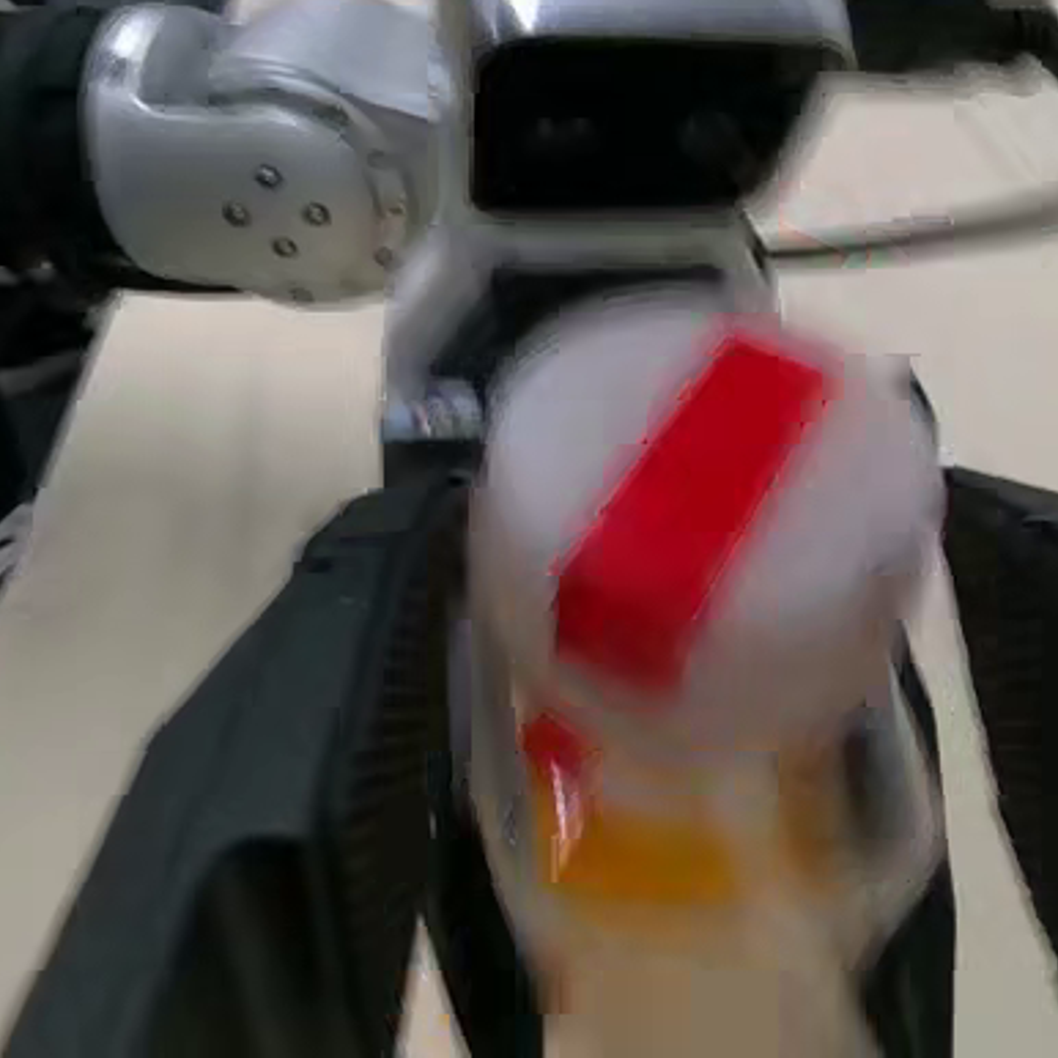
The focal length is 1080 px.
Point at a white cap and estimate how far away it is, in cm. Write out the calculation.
Pixel: (708, 497)
Edge pixels: (482, 479), (917, 582)
Size in the image = √((917 - 482)² + (582 - 479)²) = 447 px
Real size ≈ 3.6 cm
Distance from the camera = focal length · real size / size in the image = 1080 · 3.6 / 447 = 8.7 cm
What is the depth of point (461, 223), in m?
0.14
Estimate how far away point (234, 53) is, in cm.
22.3
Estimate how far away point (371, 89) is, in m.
0.22
